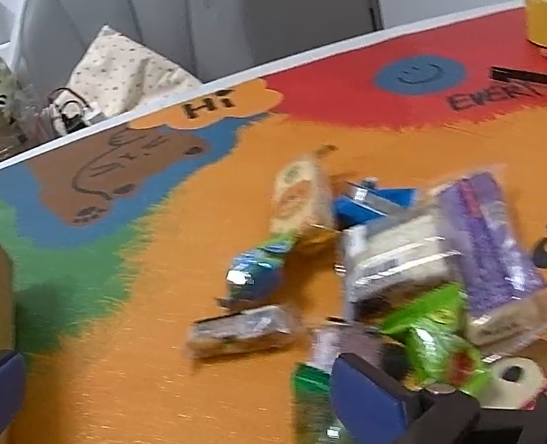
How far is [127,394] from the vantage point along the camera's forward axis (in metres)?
0.300

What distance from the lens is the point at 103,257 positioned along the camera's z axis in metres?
0.408

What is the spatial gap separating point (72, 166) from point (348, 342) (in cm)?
38.7

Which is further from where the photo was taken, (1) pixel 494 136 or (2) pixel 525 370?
(1) pixel 494 136

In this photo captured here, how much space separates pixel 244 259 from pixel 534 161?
239 mm

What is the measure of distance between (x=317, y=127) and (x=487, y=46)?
0.794 ft

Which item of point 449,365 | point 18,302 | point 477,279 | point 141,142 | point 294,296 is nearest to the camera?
point 449,365

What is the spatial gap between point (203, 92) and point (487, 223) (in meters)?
0.400

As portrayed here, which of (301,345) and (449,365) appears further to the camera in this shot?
(301,345)

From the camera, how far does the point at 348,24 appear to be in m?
2.136

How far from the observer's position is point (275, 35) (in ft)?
6.864

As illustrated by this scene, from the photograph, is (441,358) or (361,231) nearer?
(441,358)

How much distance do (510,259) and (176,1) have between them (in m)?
0.989

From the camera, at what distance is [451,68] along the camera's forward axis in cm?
53.4

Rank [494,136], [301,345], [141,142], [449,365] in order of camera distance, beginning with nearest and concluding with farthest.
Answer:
[449,365] → [301,345] → [494,136] → [141,142]

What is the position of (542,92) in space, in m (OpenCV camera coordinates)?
(0.257, -0.119, 0.467)

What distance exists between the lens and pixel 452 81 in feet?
1.686

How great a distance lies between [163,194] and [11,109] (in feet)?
4.827

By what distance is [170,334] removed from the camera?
1.092 ft

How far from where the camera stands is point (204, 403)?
0.287m

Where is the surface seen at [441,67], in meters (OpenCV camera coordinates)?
(0.178, -0.158, 0.541)

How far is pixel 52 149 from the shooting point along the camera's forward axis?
594 millimetres

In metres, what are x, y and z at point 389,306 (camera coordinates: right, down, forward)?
(0.065, 0.046, 0.300)
